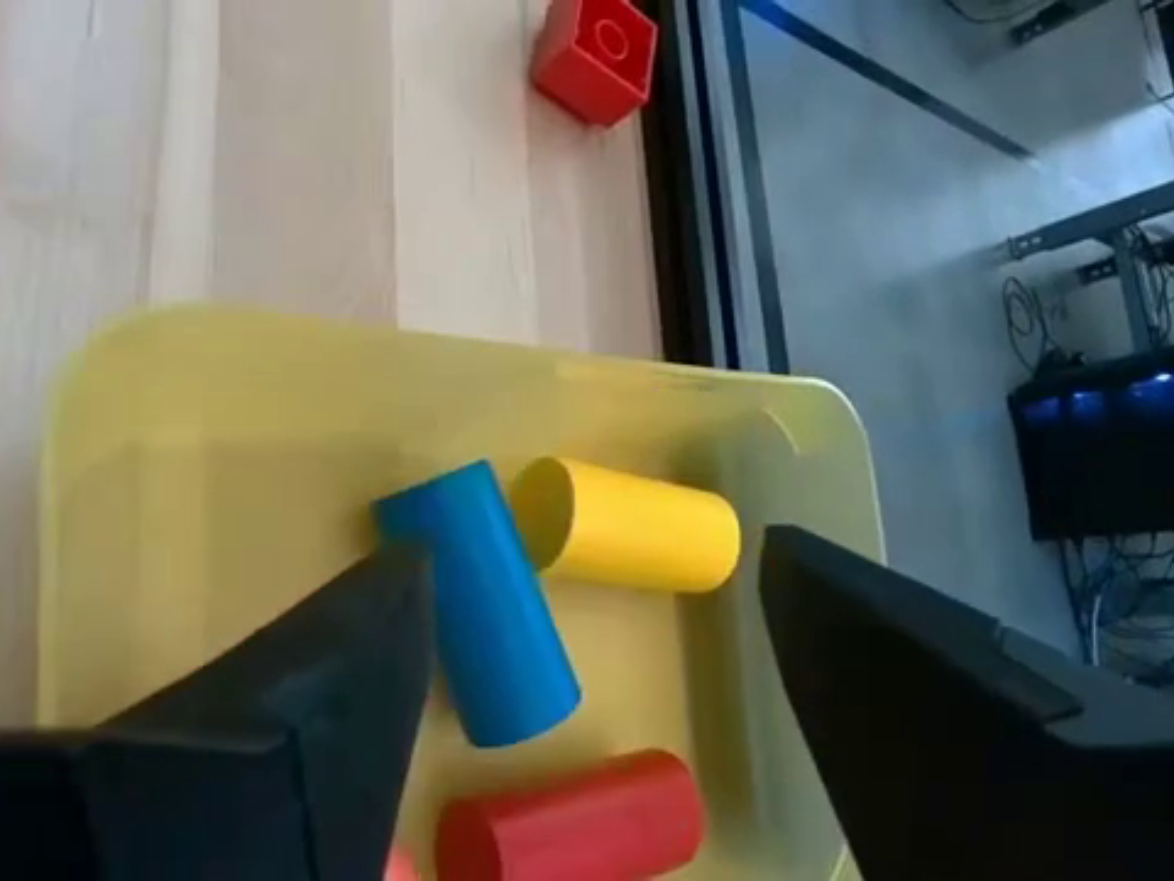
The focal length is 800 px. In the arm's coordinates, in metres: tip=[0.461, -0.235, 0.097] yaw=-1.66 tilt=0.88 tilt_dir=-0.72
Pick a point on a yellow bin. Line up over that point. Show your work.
Yellow bin: pixel (174, 490)
Spot straight below the gripper: (321, 622)
Offset right in the image ≈ -0.035 m
Offset up in the image ≈ 0.026 m
Image right, in the arm's axes = (cos(yaw), sin(yaw)) = (cos(-1.66), sin(-1.66)) = (-0.089, -0.996)
Image up, in the arm's axes = (-sin(yaw), cos(yaw)) = (0.996, -0.089)
Move = offset right × image right + offset up × image up = -0.035 × (-0.089, -0.996) + 0.026 × (0.996, -0.089) = (0.029, 0.033) m
New position = tip + move = (0.461, -0.235) + (0.029, 0.033) = (0.490, -0.202) m
Length of the move = √(0.029² + 0.033²) = 0.044 m
Lined up before the move (within 0.02 m)? 0.044 ≥ 0.02, so no
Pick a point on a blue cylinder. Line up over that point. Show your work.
Blue cylinder: pixel (478, 600)
Spot straight below the gripper: (321, 622)
Offset right in the image ≈ 0.026 m
Offset up in the image ≈ 0.004 m
Image right, in the arm's axes = (cos(yaw), sin(yaw)) = (cos(-1.66), sin(-1.66)) = (-0.089, -0.996)
Image up, in the arm's axes = (-sin(yaw), cos(yaw)) = (0.996, -0.089)
Move = offset right × image right + offset up × image up = 0.026 × (-0.089, -0.996) + 0.004 × (0.996, -0.089) = (0.002, -0.026) m
New position = tip + move = (0.461, -0.235) + (0.002, -0.026) = (0.463, -0.261) m
Length of the move = √(0.002² + (-0.026)²) = 0.026 m
Lined up before the move (within 0.02 m)? 0.026 ≥ 0.02, so no
